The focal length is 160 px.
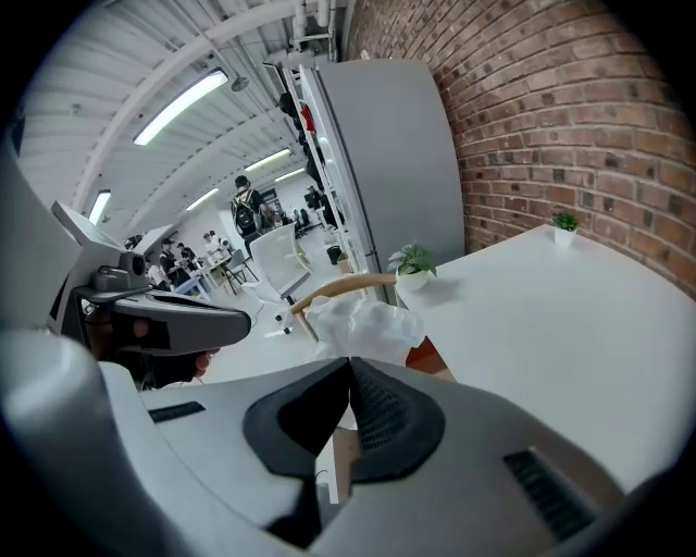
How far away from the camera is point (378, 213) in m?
0.652

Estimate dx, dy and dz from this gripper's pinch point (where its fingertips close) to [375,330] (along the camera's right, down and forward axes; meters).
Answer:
(0.027, -0.012, 0.018)

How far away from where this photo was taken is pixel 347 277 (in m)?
0.554

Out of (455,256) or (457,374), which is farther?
(455,256)

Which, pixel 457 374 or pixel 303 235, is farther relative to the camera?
pixel 303 235

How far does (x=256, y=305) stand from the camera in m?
2.264

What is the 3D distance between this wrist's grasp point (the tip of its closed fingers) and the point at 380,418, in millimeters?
47

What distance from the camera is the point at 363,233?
2.206ft

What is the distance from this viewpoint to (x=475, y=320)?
207 millimetres

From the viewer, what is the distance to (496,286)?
9.55 inches

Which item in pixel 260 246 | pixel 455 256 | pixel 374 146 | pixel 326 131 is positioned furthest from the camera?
pixel 260 246

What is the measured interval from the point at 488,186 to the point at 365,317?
2.783 ft

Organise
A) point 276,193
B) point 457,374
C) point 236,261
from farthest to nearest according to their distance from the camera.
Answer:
point 276,193
point 236,261
point 457,374

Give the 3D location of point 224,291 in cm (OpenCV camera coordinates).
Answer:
(-294.0, 30.9, 328.5)

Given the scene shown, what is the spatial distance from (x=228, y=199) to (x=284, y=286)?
3.996 metres

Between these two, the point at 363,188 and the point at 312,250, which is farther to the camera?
the point at 312,250

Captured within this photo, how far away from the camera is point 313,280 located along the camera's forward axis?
232.1cm

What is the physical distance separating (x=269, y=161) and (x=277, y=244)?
11.507ft

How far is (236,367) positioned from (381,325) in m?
1.837

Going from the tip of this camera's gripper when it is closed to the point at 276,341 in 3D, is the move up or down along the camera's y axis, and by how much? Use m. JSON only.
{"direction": "down", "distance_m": 0.573}

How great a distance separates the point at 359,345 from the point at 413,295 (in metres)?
0.213

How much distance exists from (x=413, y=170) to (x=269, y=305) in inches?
88.53

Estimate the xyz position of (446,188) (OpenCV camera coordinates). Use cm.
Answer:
(43.8, -40.8, 63.8)

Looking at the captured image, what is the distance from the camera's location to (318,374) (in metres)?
0.080

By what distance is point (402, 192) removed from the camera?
2.050 ft

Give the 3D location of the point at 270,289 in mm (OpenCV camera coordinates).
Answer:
(-657, 100, 1264)

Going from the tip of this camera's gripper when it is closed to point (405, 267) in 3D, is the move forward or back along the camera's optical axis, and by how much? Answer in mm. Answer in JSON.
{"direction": "forward", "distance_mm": 172}
